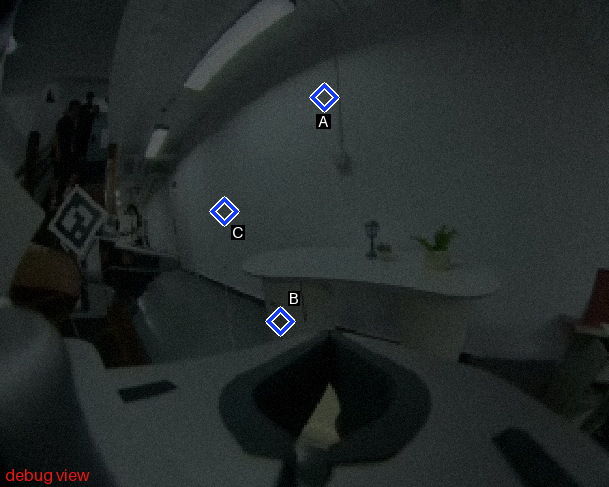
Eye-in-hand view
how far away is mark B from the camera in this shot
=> 0.82 m
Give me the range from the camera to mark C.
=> 1.93 m
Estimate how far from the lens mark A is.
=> 0.95 m
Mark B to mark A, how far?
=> 1.36 m
